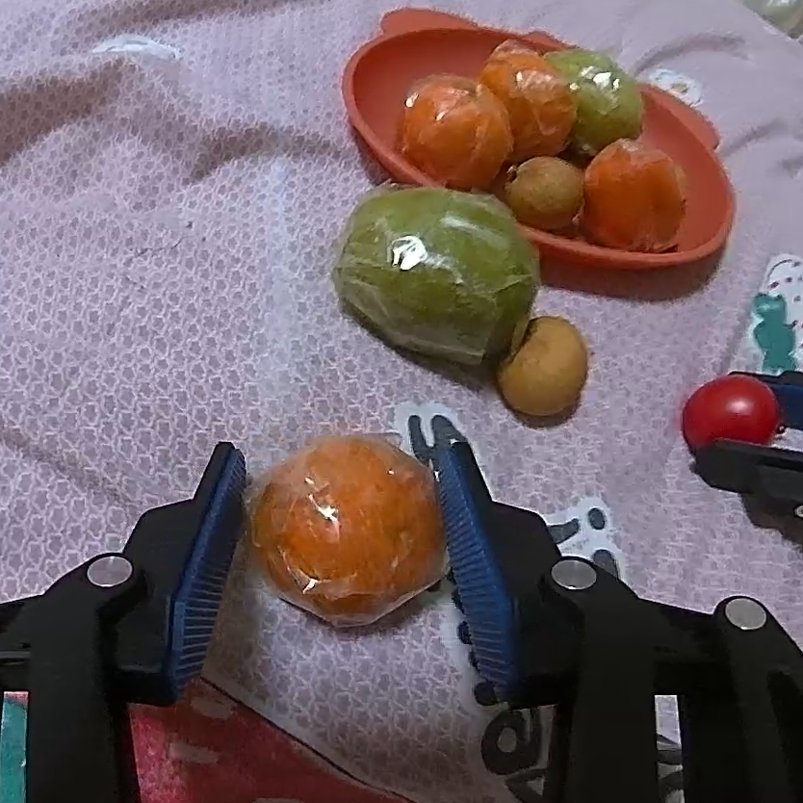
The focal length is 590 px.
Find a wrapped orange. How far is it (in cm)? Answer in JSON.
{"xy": [347, 531], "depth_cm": 10.5}
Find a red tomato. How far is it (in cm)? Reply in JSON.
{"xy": [730, 409], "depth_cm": 14.7}
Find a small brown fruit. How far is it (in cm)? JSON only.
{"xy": [542, 365], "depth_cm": 14.7}
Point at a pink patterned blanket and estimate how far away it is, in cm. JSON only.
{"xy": [2, 243], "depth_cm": 15.6}
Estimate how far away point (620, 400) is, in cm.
15.9
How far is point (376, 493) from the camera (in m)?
0.109
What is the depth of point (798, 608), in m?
0.122
